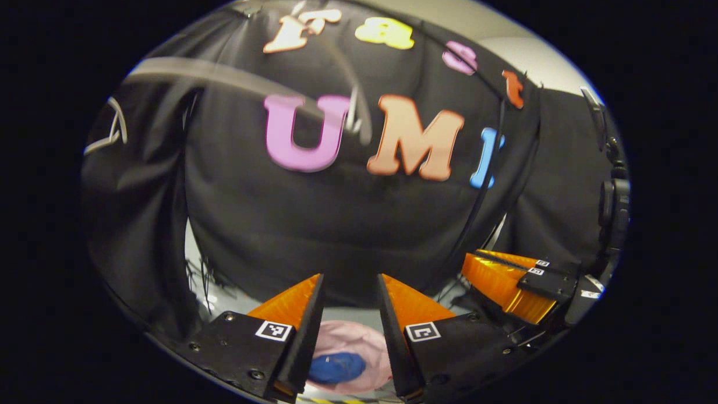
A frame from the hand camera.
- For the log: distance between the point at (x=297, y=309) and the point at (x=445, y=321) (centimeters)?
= 8.3
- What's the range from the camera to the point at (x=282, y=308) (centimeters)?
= 9.0
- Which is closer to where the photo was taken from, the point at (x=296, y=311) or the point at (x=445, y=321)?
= point at (x=445, y=321)
